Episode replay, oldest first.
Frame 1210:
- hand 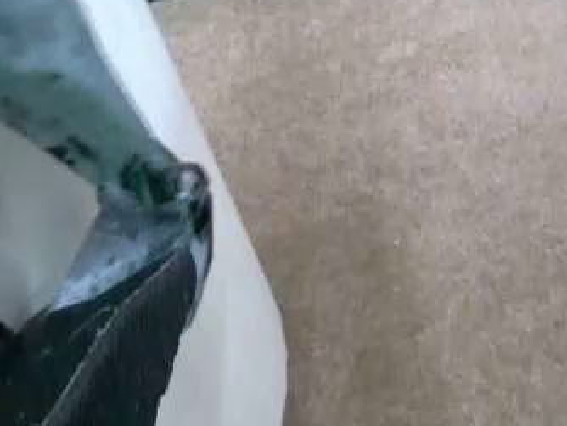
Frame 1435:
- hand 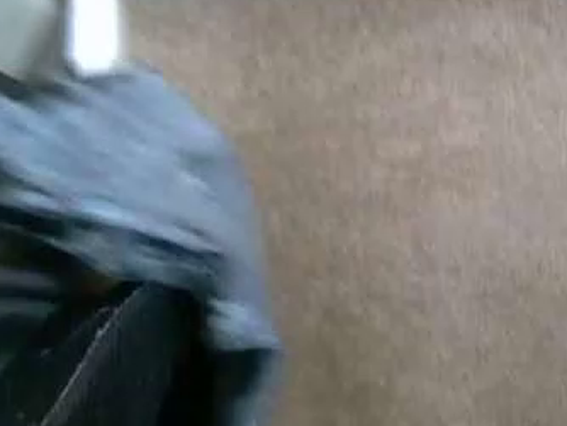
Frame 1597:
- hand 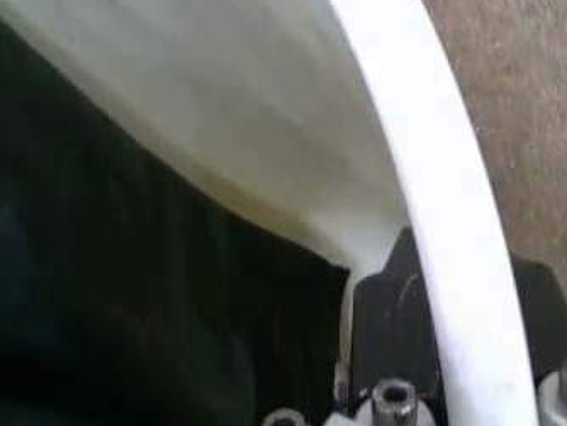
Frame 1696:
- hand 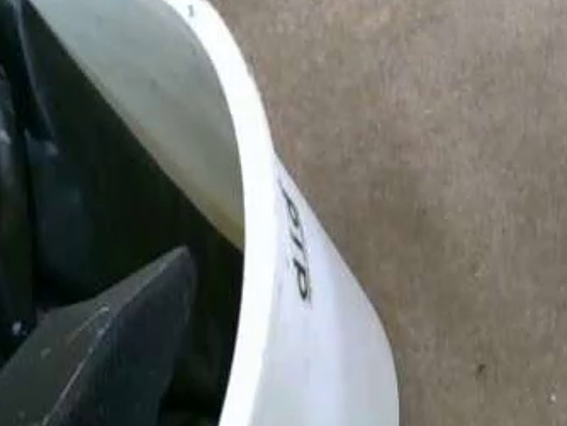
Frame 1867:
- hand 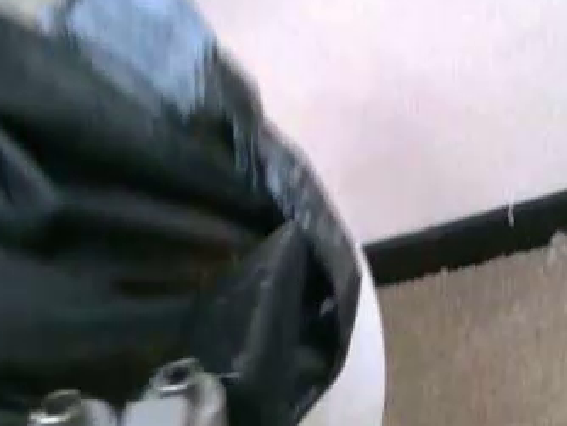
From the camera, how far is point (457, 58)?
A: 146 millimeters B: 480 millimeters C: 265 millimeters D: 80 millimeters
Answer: B
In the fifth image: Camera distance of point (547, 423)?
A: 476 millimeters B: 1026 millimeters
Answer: A
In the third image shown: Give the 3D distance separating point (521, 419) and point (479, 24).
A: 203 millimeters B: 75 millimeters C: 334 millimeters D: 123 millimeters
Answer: C
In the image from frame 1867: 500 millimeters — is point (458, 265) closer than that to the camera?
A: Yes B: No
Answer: B
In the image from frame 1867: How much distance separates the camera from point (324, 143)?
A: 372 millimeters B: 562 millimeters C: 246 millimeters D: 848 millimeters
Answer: B
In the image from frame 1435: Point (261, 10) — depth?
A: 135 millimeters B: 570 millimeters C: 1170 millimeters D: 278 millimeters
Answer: B
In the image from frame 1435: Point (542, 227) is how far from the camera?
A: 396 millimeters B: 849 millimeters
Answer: A
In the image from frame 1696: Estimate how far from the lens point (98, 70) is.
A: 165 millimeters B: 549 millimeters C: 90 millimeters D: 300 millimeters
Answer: D
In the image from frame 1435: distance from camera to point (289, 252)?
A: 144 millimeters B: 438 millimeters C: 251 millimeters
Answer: B
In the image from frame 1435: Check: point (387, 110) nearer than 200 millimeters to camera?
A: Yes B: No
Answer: B
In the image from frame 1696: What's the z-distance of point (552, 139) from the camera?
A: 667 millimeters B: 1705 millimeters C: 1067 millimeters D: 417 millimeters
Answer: D
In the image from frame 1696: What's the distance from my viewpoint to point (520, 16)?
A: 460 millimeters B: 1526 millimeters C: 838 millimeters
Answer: A
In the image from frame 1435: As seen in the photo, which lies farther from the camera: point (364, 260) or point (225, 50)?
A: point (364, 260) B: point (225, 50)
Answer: B
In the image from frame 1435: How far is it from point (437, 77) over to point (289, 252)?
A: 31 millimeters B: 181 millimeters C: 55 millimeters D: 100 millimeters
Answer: B
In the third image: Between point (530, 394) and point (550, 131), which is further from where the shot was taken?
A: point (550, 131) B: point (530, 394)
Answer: A
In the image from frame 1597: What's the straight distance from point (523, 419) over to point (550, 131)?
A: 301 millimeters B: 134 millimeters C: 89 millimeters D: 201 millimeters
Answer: A
